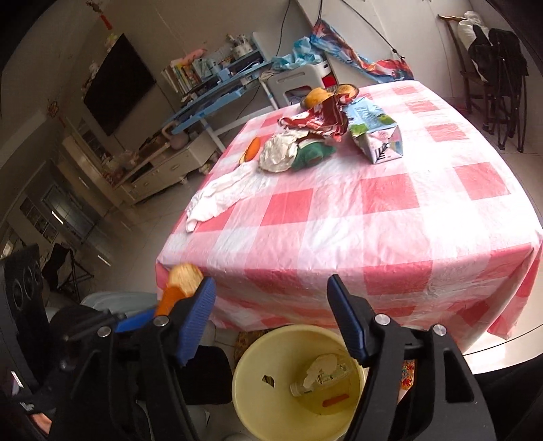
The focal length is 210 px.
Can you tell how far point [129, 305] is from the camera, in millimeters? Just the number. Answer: 504
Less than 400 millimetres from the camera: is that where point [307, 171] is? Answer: Yep.
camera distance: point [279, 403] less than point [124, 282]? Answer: Yep.
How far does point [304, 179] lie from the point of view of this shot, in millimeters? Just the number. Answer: 263
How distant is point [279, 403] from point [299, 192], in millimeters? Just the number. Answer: 435
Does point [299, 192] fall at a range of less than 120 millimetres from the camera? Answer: Nope.
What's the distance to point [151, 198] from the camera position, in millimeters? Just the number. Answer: 2196
